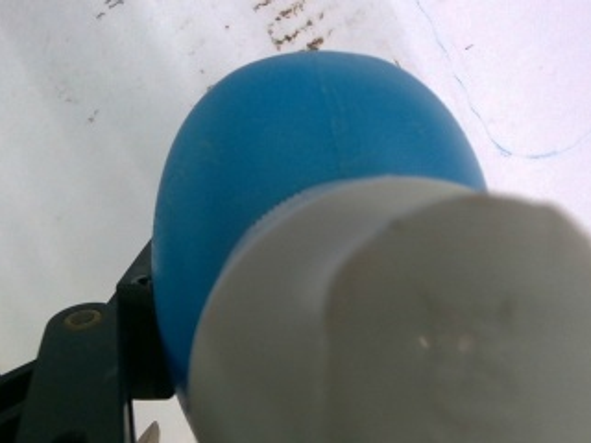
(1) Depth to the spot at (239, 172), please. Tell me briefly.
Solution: The range from the camera to the spot at (239, 172) is 7.8cm.
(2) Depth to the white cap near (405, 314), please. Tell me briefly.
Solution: The range from the camera to the white cap near (405, 314) is 6.3cm.
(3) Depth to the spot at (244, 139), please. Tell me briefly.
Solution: The range from the camera to the spot at (244, 139) is 8.1cm.
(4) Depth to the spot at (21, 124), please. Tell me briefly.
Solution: The range from the camera to the spot at (21, 124) is 19.9cm.
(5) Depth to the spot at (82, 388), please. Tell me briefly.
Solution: The range from the camera to the spot at (82, 388) is 6.0cm.
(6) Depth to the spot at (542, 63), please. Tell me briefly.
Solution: The range from the camera to the spot at (542, 63) is 22.2cm.
